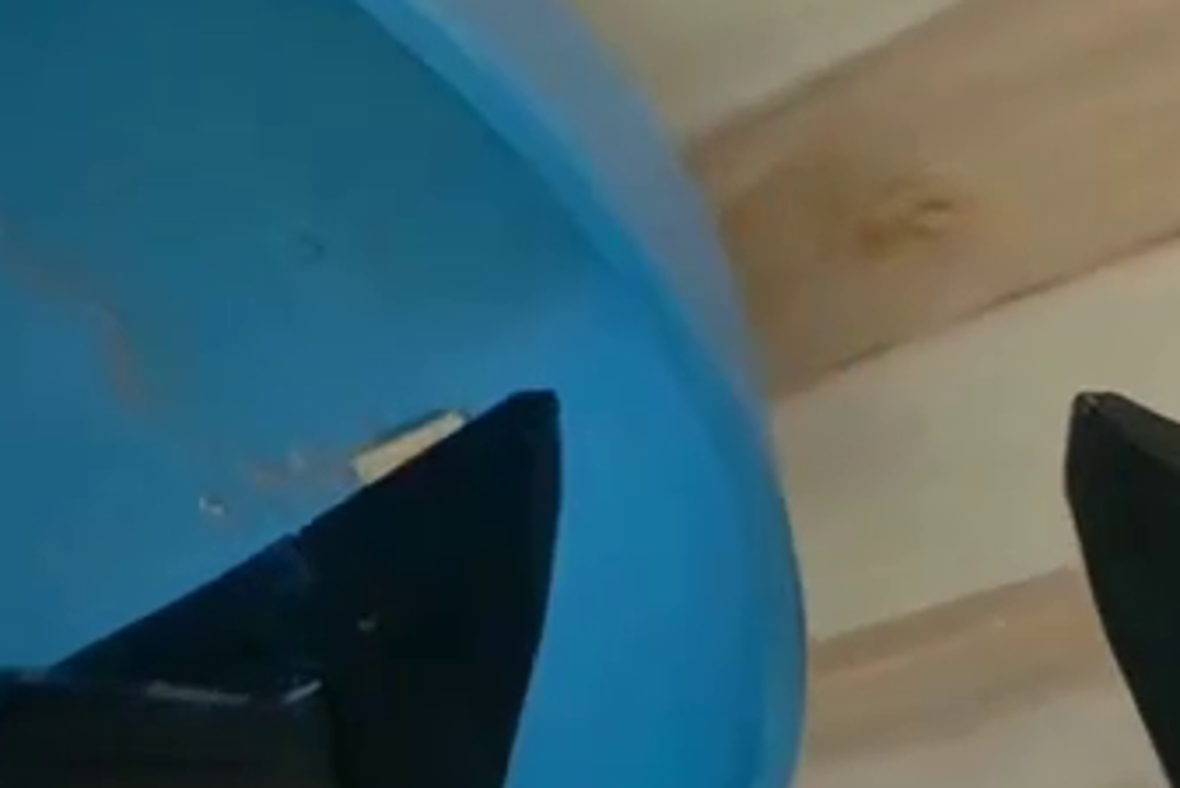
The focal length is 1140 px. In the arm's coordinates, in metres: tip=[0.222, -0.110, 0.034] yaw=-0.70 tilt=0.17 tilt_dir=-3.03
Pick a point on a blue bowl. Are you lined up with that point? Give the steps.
Blue bowl: at (131, 173)
Spot straight below the gripper: (834, 222)
Offset right in the image ~ -0.094 m
Offset up in the image ~ 0.007 m
Image right, in the arm's axes = (cos(yaw), sin(yaw)) = (cos(-0.70), sin(-0.70)) = (0.765, -0.644)
Image up, in the arm's axes = (-sin(yaw), cos(yaw)) = (0.644, 0.765)
Move = offset right * image right + offset up * image up = -0.094 * (0.765, -0.644) + 0.007 * (0.644, 0.765) = (-0.067, 0.066) m
New position = tip + move = (0.222, -0.110) + (-0.067, 0.066) = (0.155, -0.044) m
Length of the move = sqrt((-0.067)**2 + 0.066**2) = 0.094 m
Lined up (within 0.02 m)? 0.094 >= 0.02, so no
